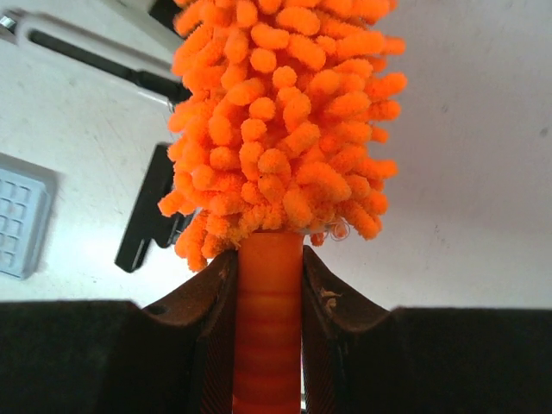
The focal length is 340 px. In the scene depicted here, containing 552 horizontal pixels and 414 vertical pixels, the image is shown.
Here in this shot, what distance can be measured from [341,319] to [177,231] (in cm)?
20.4

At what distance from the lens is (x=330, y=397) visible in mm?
67

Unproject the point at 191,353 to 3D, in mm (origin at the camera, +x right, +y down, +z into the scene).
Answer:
(-14, 23, 55)

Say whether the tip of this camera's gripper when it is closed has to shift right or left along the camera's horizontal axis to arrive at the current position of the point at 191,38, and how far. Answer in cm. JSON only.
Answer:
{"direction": "left", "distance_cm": 3.1}

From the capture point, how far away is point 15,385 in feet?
0.098

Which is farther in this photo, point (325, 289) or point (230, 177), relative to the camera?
point (230, 177)

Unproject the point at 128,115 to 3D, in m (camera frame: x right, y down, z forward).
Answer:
(-0.109, -0.071, 0.254)

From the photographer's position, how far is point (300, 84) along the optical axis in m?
0.119

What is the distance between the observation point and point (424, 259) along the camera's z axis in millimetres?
268

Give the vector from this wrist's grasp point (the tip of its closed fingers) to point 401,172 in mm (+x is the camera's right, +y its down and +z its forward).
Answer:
(98, -46, 110)

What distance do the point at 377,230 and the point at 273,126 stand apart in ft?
0.176

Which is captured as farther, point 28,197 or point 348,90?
point 28,197

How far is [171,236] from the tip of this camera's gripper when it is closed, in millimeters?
130

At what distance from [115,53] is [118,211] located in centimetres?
11.5

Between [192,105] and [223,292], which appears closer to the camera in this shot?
[223,292]

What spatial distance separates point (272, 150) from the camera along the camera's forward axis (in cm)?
11.1

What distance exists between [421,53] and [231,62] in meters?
0.187

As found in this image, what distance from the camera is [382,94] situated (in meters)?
0.127

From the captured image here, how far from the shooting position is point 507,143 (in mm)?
255

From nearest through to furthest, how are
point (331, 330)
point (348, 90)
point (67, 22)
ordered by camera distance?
point (331, 330), point (348, 90), point (67, 22)

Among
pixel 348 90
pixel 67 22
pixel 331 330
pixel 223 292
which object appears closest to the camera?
pixel 331 330

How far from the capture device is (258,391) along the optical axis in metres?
0.111

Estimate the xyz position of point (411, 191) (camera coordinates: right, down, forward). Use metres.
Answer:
(0.105, -0.014, 0.261)

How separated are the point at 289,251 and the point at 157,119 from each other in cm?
18.3

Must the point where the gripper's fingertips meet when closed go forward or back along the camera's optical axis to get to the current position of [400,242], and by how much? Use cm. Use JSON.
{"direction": "forward", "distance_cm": 11.7}

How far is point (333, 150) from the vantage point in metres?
0.120

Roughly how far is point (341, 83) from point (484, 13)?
20.5cm
